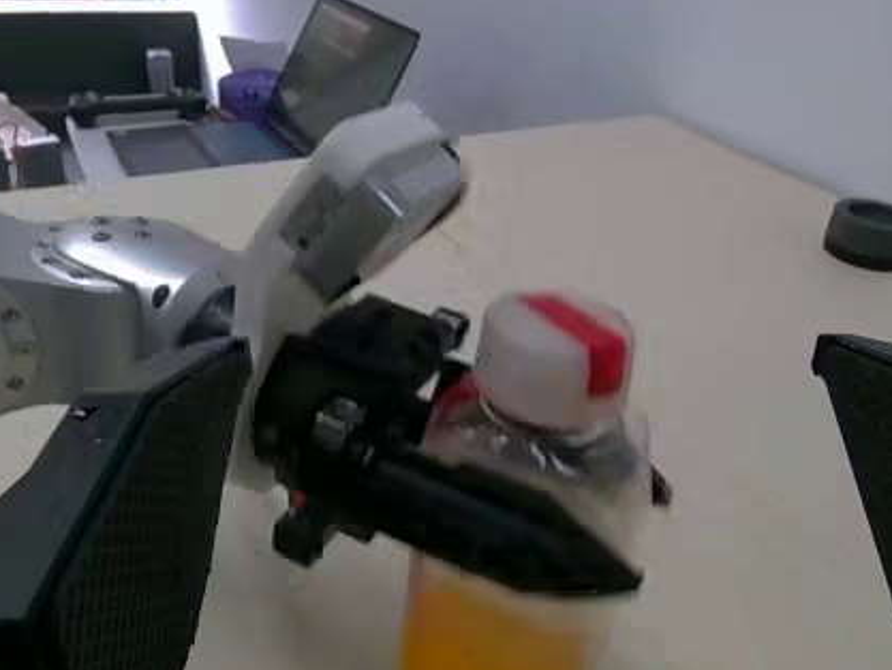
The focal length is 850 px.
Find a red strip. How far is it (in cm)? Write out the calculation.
Location: (604, 343)
Endpoints: (557, 295), (621, 387)
Span in the image = sqrt((621 - 557)^2 + (387 - 295)^2) = 112 px
Actual span: about 2.6 cm
Distance = focal length * actual span / span in the image = 850 * 2.6 / 112 = 19.7 cm
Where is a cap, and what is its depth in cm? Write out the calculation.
Location: (552, 360)
Endpoints: (480, 345), (629, 375)
Span in the image = sqrt((629 - 480)^2 + (375 - 345)^2) = 152 px
Actual span: about 3.5 cm
Distance = focal length * actual span / span in the image = 850 * 3.5 / 152 = 19.6 cm
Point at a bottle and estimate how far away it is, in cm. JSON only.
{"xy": [572, 444], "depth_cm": 19.7}
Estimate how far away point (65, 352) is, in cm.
24.9
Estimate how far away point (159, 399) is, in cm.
7.7
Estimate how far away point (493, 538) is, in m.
0.19
